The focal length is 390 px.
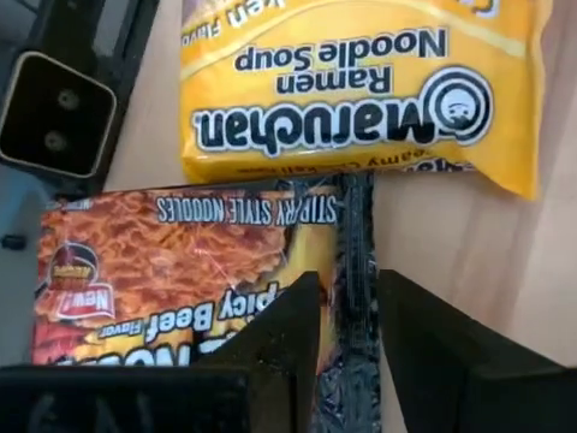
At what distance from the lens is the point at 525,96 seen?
0.11 m

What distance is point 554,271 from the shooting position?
12.3cm

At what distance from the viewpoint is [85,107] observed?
0.17 m

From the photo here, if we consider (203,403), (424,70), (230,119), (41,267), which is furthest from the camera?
(41,267)

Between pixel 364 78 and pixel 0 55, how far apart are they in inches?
5.14

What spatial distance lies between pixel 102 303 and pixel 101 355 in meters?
0.02

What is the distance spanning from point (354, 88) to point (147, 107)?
0.361ft

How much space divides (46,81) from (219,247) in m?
0.10

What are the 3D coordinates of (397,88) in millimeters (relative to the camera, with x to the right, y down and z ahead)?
(33, -38, 115)

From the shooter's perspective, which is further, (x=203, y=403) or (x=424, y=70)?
(x=424, y=70)

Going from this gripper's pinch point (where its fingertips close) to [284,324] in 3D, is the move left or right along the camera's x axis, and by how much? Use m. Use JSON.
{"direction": "left", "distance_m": 0.017}

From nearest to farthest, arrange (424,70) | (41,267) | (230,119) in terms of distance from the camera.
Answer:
(424,70), (230,119), (41,267)

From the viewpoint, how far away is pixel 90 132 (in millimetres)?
174

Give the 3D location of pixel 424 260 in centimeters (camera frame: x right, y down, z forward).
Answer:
(4.9, 1.6, 13.7)

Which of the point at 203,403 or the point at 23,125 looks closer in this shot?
the point at 203,403

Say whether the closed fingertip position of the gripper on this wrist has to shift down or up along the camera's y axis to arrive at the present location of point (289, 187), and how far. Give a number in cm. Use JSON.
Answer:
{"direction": "up", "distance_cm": 2.9}

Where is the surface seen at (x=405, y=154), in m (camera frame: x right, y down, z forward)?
(0.037, -0.019, 0.120)

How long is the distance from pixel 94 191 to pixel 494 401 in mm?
183

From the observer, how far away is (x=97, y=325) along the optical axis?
0.14m

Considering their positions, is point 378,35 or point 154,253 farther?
point 154,253

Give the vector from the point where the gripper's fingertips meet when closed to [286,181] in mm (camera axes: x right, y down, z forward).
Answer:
(-17, -31, 25)

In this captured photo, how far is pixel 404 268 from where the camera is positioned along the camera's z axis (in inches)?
5.49

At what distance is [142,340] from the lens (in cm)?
13.7

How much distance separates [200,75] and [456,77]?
86 millimetres

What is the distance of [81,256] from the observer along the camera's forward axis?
5.87 inches

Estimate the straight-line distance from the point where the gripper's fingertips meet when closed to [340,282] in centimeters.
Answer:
1.9

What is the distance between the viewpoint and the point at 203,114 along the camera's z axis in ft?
0.46
